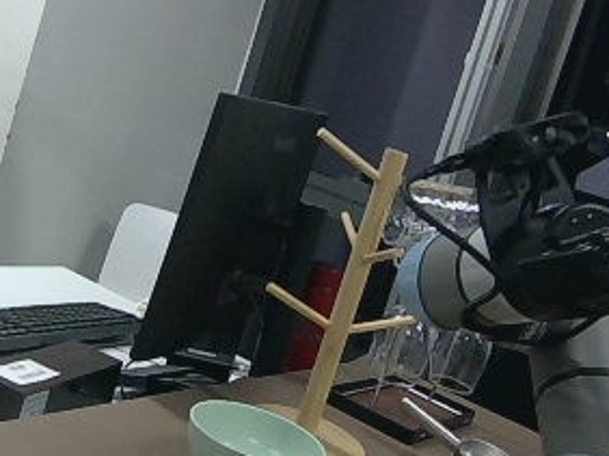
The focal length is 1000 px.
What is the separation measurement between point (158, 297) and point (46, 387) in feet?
0.583

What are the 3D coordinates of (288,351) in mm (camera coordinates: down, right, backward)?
(172, -23, -1408)

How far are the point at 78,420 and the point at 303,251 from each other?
47.1 centimetres

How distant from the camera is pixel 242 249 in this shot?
1.311 metres

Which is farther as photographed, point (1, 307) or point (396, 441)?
point (1, 307)

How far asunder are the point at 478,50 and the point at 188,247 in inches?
23.94

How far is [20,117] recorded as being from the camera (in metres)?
2.512

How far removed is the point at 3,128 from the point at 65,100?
8.16 inches

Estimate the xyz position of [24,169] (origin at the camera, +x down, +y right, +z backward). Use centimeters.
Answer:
(-15.3, -73.3, -258.6)

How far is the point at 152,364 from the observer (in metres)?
1.502

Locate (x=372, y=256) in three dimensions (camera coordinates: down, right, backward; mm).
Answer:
(30, 72, -1083)

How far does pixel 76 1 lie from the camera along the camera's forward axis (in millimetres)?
2522

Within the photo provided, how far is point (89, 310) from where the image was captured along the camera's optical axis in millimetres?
1660

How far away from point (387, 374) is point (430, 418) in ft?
0.409

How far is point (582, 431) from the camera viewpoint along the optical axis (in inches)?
27.93

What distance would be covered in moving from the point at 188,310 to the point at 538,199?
638mm

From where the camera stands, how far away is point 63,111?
2.632m

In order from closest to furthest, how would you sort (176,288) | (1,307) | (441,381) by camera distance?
(176,288) → (441,381) → (1,307)

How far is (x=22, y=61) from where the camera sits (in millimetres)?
2456

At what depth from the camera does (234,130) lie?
1.150 metres

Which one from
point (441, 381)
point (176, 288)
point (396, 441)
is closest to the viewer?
point (176, 288)
